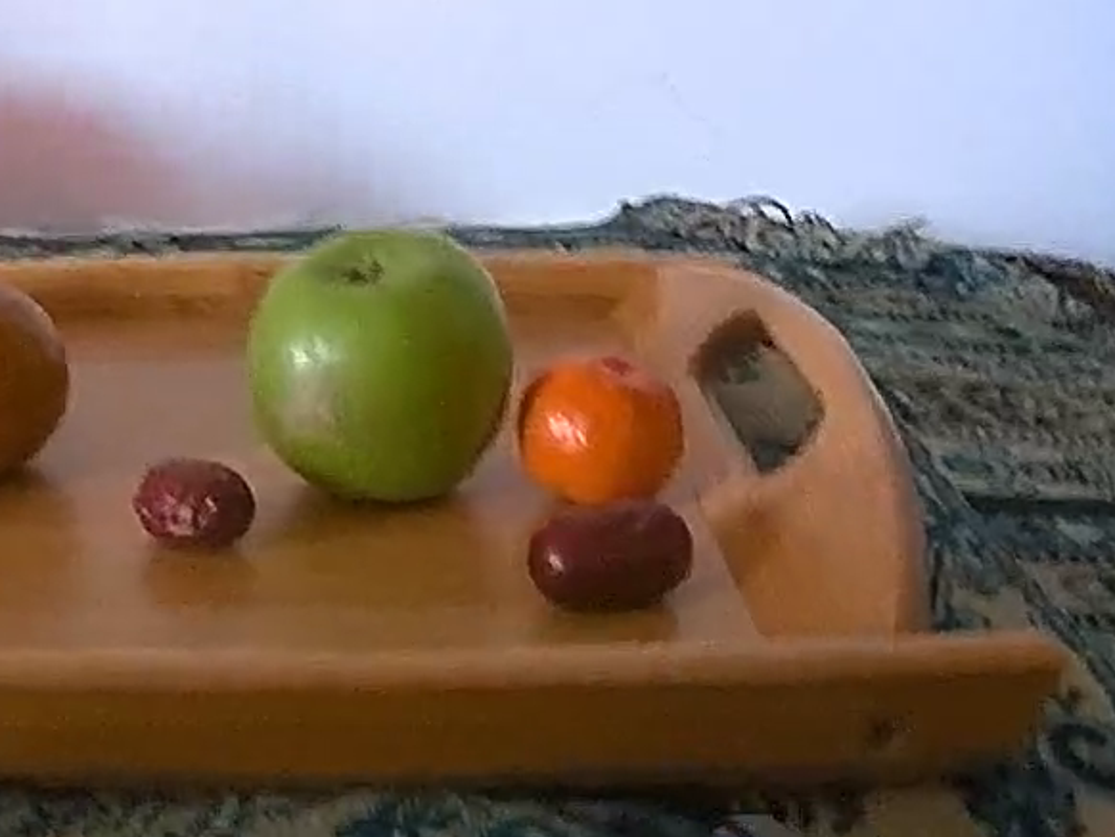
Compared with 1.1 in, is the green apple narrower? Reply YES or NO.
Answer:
NO
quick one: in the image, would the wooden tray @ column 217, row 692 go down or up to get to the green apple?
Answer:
up
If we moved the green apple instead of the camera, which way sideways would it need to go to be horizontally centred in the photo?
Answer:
right
